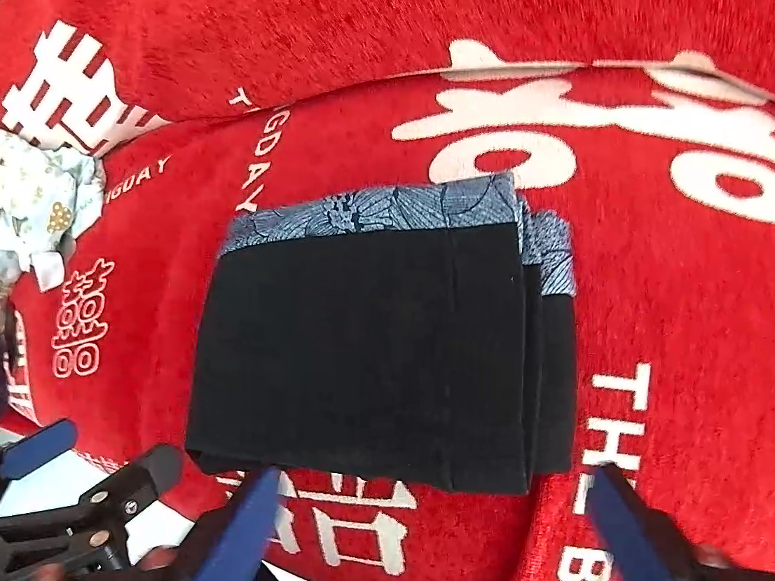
**Could you tell me whether the pants would fit into a gap 10 cm wide?
A) Yes B) No**
B

**Find the depth of the pants.
A) 11.1 cm B) 27.0 cm C) 42.1 cm D) 17.3 cm**
B

